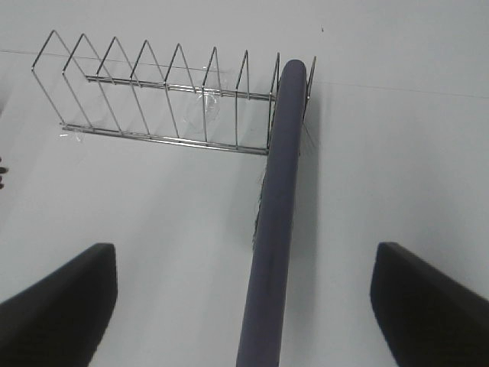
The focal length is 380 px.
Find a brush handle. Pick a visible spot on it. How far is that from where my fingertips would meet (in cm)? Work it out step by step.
Where the fingertips would meet: at (245, 269), depth ≈ 12.0 cm
Brush handle: at (275, 213), depth ≈ 32.9 cm
Forward = object depth − fingertip depth = 32.9 − 12.0 = 20.9 cm
Right of the fingertips ≈ 2.6 cm
Down from the fingertips ≈ 0.6 cm
Total distance = √(forward² + right² + down²) = √(20.9² + 2.6² + 0.6²) = 21.1 cm
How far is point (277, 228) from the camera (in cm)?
32.1
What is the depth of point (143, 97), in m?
0.513
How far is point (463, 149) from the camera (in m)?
0.474
